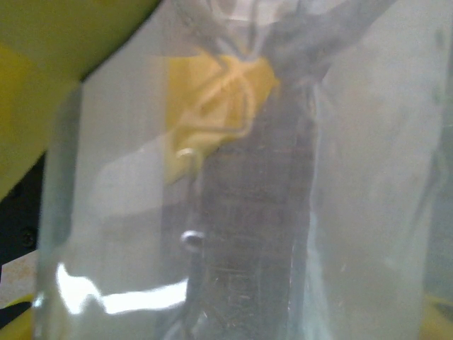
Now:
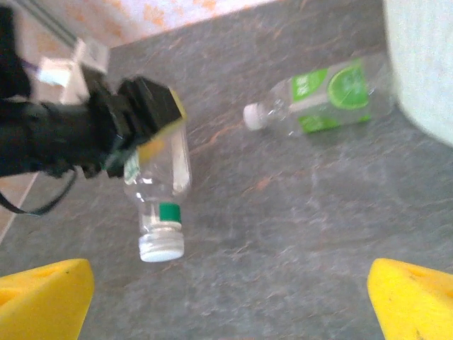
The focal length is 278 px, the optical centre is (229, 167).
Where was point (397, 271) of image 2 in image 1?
on the gripper
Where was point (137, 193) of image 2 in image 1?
moved
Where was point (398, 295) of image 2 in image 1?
on the gripper
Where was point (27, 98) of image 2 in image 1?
moved
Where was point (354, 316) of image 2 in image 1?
out of view
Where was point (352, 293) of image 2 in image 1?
out of view
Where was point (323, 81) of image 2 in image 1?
out of view
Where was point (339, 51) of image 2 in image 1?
out of view
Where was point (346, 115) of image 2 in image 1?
out of view
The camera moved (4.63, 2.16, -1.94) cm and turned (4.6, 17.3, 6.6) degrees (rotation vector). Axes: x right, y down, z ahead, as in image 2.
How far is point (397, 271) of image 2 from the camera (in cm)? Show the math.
Same point in image 1: it moves with the camera, so can't triangulate
Estimated depth: about 7.9 cm
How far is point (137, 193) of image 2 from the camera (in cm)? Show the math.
Same point in image 1: it moved, so can't triangulate
Estimated depth: about 26.7 cm
